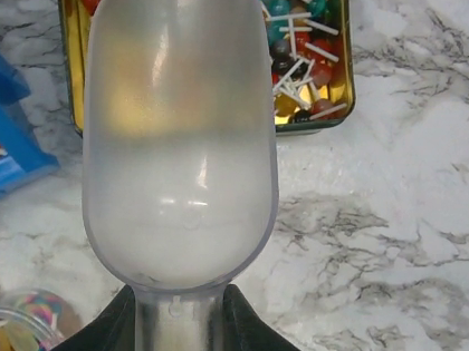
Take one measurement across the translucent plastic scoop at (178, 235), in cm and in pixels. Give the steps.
Physical span ≈ 5.2 cm
Edge pixels: (88, 235), (268, 235)
Span in pixels = 268 - 88 = 180 px
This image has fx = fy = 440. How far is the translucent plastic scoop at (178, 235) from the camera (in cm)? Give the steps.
Distance = focal length × physical span / span in pixels = 440 × 5.2 / 180 = 12.7 cm
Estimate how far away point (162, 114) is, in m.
0.127
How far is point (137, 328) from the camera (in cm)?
11.7
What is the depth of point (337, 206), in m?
0.319
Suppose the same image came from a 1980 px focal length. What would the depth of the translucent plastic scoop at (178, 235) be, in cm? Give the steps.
Distance = focal length × physical span / span in pixels = 1980 × 5.2 / 180 = 57.2 cm
